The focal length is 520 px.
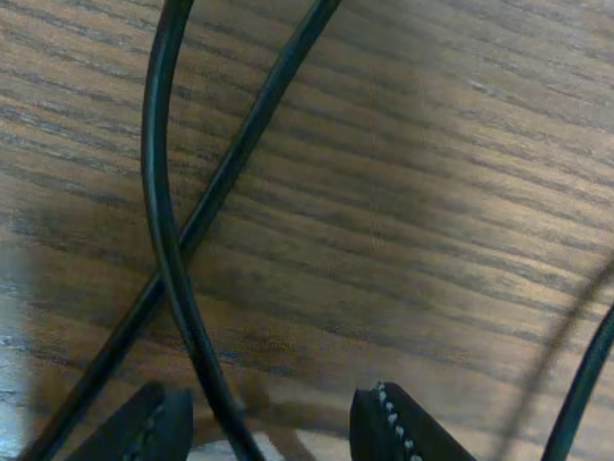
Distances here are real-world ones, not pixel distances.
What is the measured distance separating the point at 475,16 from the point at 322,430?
106 millimetres

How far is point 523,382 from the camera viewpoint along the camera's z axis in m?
0.13

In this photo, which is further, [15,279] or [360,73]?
[360,73]

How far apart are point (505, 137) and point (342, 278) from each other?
0.06 metres

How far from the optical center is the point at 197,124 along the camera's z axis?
0.11 m

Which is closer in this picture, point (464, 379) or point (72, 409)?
point (72, 409)

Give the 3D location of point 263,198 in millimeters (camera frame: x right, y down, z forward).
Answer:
(-10, -7, 113)

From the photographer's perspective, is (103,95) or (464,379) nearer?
(103,95)

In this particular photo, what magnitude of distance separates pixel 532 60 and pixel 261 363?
10.1 cm

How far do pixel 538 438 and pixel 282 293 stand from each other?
76mm

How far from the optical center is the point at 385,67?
4.83 inches

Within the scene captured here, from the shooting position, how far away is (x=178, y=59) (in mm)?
109

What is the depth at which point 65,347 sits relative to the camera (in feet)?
0.33

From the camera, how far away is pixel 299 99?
116 mm

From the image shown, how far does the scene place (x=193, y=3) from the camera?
11.0 centimetres

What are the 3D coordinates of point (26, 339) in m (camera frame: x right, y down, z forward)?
(-0.056, 0.022, 0.098)

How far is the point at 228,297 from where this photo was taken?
110mm

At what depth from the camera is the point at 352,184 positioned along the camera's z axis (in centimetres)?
11.9

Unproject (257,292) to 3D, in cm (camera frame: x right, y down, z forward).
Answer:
(-1.1, 1.4, 11.2)

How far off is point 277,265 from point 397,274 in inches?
1.14
